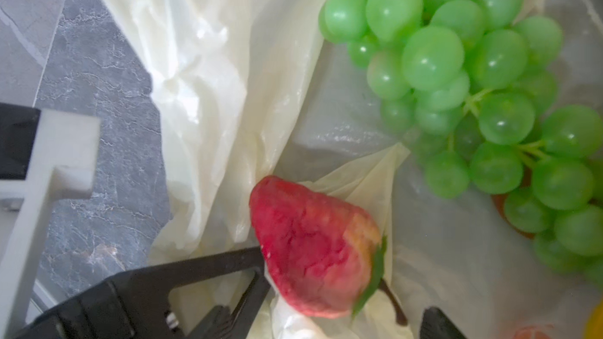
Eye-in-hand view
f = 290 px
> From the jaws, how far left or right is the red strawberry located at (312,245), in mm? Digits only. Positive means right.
-6
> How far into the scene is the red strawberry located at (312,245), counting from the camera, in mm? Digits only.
129
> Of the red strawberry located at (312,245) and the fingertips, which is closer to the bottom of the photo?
the fingertips
